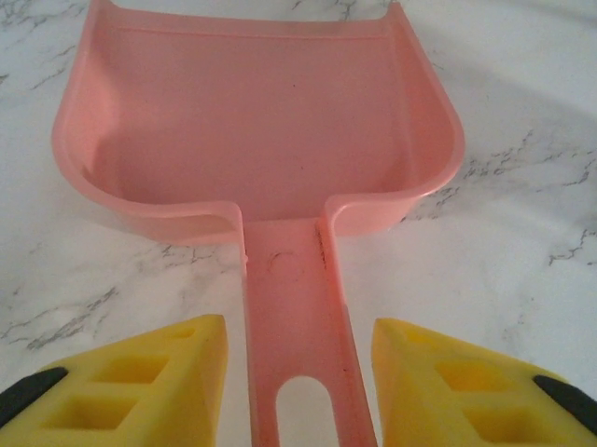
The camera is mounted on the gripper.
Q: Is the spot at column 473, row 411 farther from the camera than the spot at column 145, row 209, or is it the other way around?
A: The spot at column 145, row 209.
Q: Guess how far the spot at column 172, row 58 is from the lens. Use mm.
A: 163 millimetres.
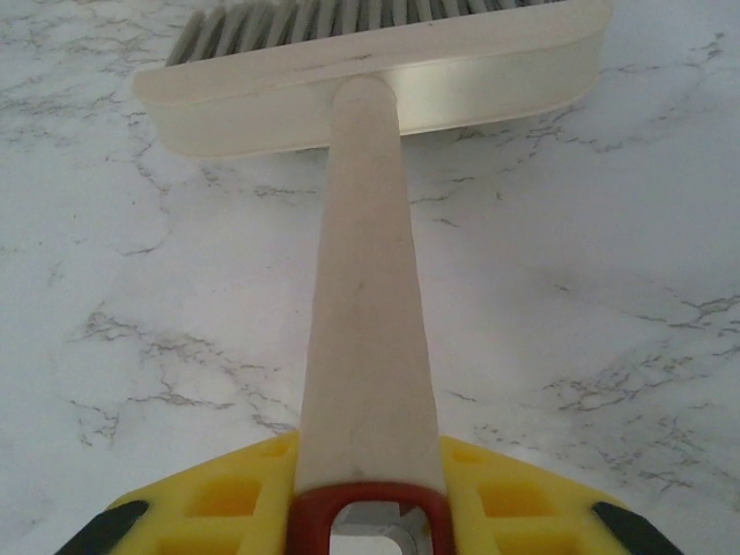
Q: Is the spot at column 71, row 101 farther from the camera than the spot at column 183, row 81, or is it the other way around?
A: The spot at column 71, row 101.
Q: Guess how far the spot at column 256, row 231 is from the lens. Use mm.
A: 206 millimetres.
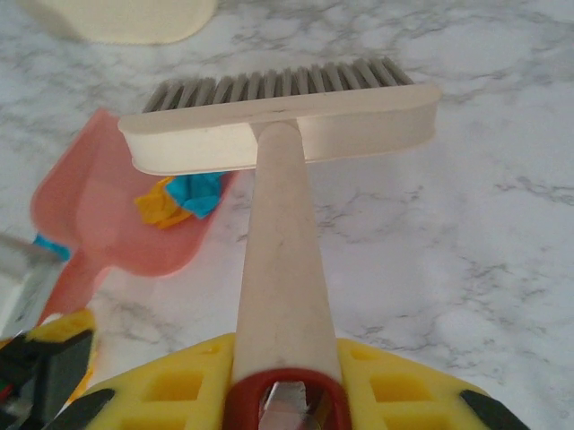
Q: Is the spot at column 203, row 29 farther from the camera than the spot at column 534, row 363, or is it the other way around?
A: The spot at column 203, row 29.
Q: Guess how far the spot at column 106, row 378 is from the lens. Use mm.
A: 288 millimetres.
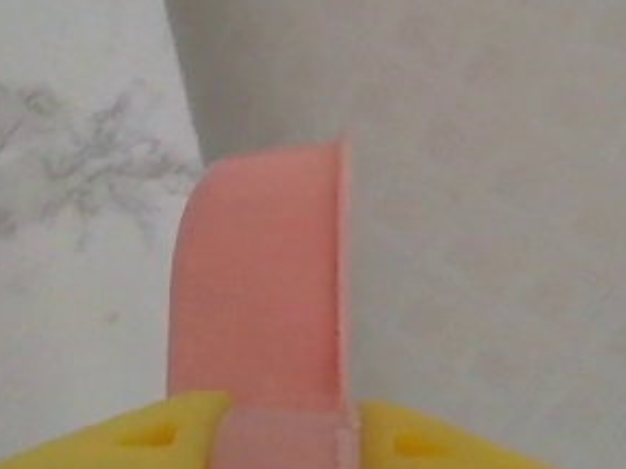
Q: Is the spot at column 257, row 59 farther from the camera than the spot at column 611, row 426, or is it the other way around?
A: The spot at column 257, row 59.
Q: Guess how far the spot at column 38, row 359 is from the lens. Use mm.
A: 351 millimetres.
